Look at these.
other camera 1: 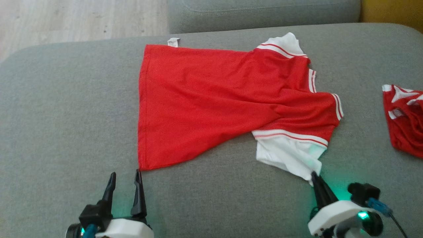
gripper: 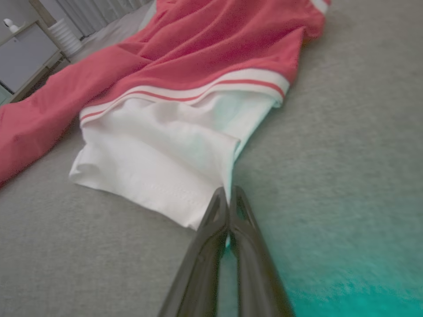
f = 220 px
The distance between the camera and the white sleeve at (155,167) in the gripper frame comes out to 5.0 inches.
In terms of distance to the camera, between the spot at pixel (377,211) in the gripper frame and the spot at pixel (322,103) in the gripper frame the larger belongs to the spot at pixel (322,103) in the gripper frame.
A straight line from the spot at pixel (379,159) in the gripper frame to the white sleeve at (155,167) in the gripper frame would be 4.3 inches long.
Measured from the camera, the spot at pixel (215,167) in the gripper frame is 4.3 inches away.
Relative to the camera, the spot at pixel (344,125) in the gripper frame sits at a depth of 3.9 inches.
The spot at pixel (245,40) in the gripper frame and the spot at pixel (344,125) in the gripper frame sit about 3.3 inches from each other.
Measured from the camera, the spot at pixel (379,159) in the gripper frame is 3.3 inches away.
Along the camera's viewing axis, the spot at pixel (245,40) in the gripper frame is 5.6 inches out.
